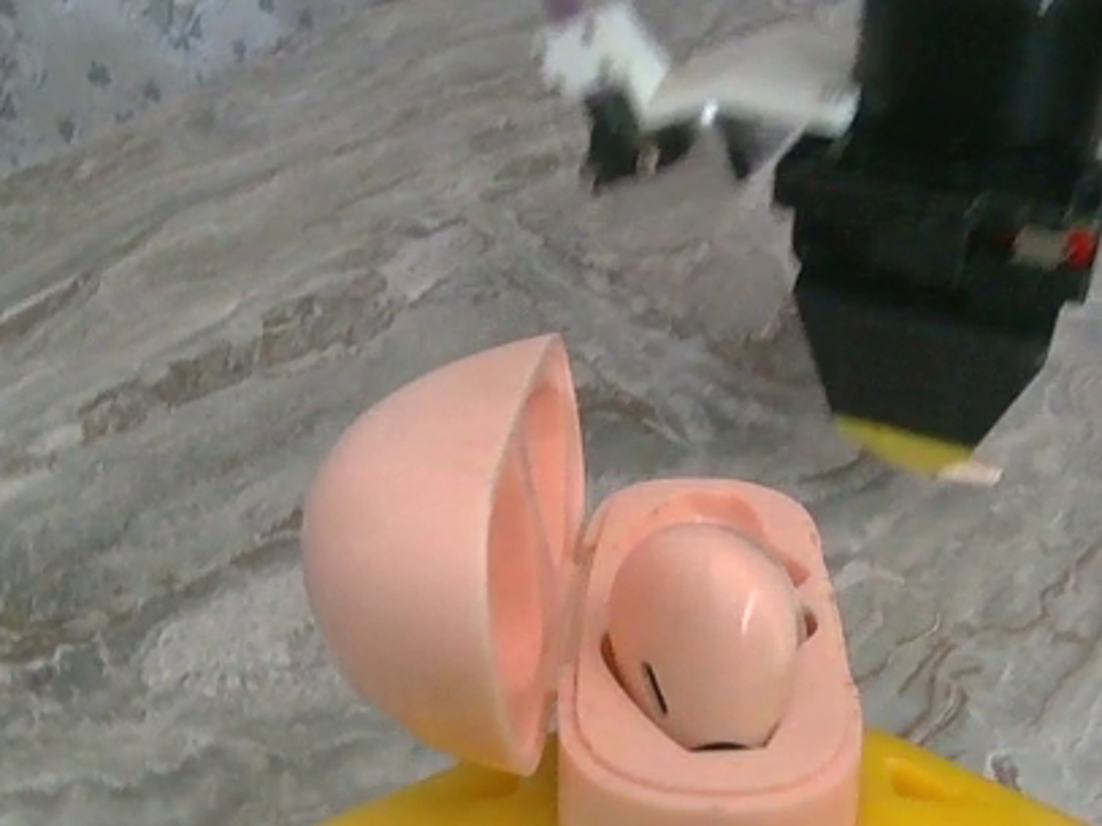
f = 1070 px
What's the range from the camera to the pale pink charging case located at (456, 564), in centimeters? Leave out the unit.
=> 6.2
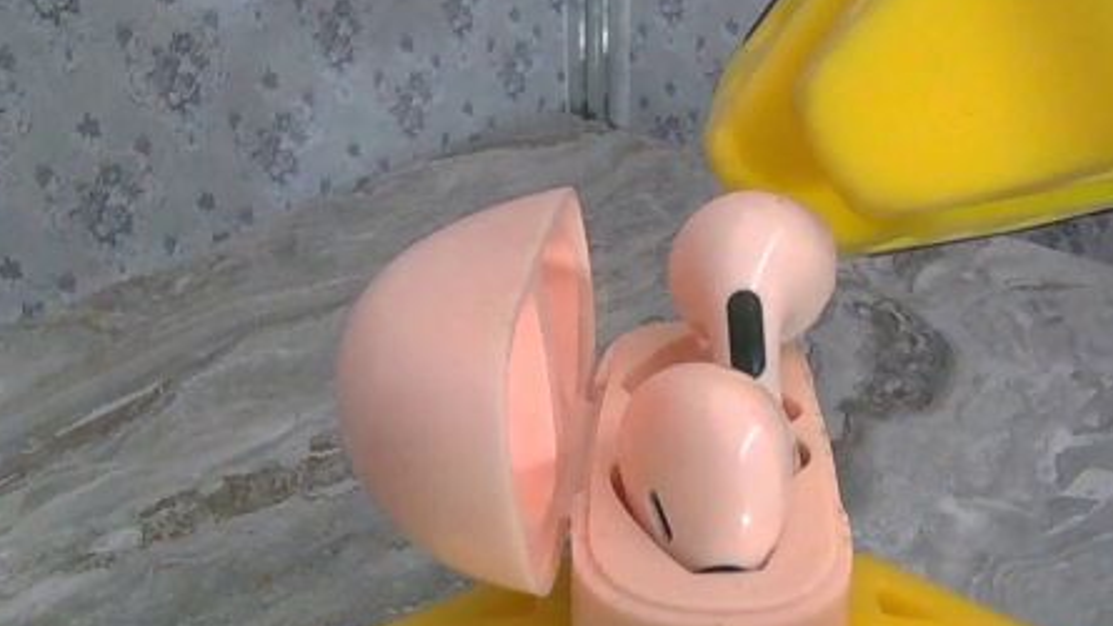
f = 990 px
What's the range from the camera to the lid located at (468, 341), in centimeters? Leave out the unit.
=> 6.8
